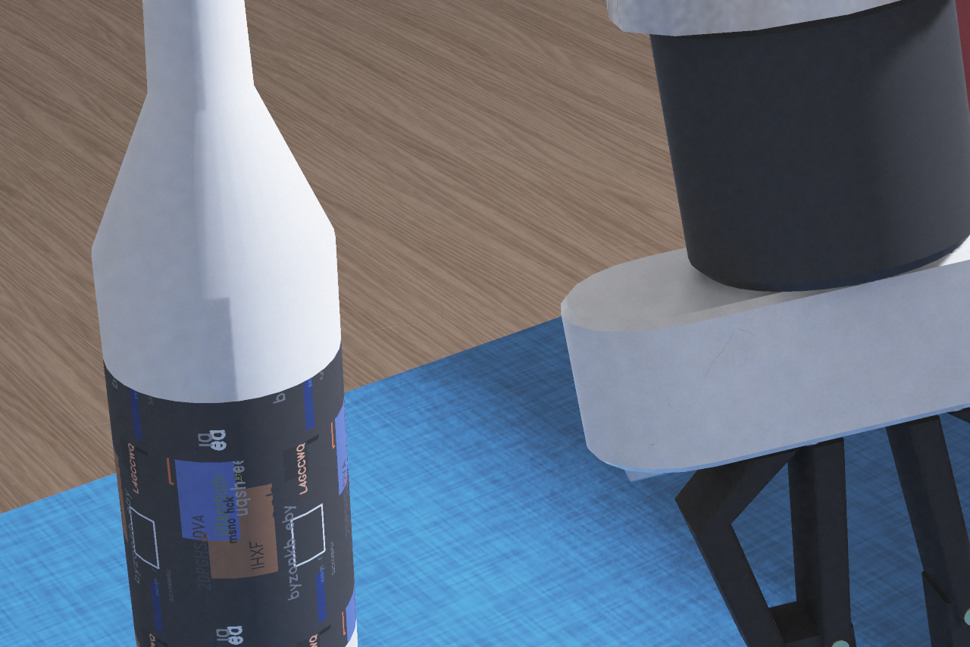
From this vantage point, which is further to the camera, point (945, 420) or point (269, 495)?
point (945, 420)

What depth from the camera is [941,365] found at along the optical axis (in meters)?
0.468

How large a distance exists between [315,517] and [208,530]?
0.035 meters

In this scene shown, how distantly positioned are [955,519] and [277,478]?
24.0 cm

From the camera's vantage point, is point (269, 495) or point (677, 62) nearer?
point (677, 62)

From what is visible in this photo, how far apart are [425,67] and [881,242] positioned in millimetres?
2696

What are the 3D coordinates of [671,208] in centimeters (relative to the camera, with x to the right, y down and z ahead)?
(23.7, -14.6, 266.4)

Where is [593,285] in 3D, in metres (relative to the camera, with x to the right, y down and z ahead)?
(0.025, -0.009, 0.491)

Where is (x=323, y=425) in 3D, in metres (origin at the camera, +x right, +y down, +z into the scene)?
(-0.051, 0.032, 0.664)

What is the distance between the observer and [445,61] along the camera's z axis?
123.47 inches

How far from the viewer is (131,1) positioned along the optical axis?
3.397 m

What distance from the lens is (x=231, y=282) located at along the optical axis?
2.042ft

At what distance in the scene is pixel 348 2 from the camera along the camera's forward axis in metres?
3.377

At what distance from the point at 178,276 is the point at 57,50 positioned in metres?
2.675

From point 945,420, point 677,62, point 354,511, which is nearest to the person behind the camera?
point 677,62

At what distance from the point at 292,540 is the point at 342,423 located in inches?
1.63

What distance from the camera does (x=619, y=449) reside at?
474 mm

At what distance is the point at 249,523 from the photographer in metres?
0.660

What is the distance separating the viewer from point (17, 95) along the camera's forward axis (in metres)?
3.044

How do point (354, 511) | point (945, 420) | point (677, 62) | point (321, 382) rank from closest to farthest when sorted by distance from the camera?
point (677, 62), point (321, 382), point (354, 511), point (945, 420)

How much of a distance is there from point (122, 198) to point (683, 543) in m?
0.303

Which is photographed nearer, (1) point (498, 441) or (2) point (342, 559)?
(2) point (342, 559)

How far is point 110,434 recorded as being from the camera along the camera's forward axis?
86.30 inches
